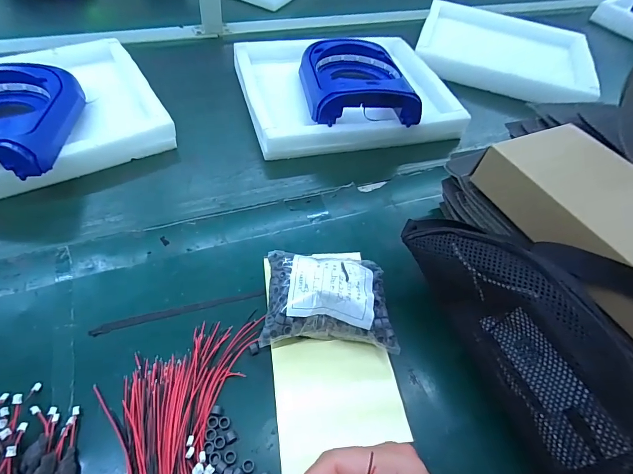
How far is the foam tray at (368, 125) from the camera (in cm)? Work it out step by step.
Edges: (251, 122), (461, 104)
Actual size ≈ 38.4 cm
Apparent size = √((461 − 251)² + (122 − 104)²) = 211 px
Focal length ≈ 350 px
Distance from the camera = focal length × actual size ÷ apparent size = 350 × 38.4 ÷ 211 = 63.7 cm
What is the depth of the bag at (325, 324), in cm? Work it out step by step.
Edges: (251, 348), (400, 348)
Actual size ≈ 15.7 cm
Apparent size = 400 − 251 = 149 px
Distance from the camera = focal length × actual size ÷ apparent size = 350 × 15.7 ÷ 149 = 36.9 cm
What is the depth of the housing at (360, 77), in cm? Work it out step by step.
Edges: (305, 96), (419, 96)
Actual size ≈ 19.1 cm
Apparent size = 419 − 305 = 114 px
Distance from the camera = focal length × actual size ÷ apparent size = 350 × 19.1 ÷ 114 = 58.6 cm
